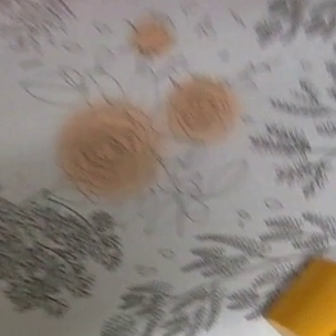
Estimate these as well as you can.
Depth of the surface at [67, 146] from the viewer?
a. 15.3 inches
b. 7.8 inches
b
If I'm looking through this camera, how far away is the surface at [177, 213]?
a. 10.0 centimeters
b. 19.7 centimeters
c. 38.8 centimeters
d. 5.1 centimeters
b
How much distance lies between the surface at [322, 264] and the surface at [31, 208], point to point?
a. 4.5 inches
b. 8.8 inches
a
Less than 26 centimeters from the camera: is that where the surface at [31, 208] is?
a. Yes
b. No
a
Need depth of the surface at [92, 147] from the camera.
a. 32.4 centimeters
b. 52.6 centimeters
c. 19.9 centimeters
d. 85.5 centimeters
c
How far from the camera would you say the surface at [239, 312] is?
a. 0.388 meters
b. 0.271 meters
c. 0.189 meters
c
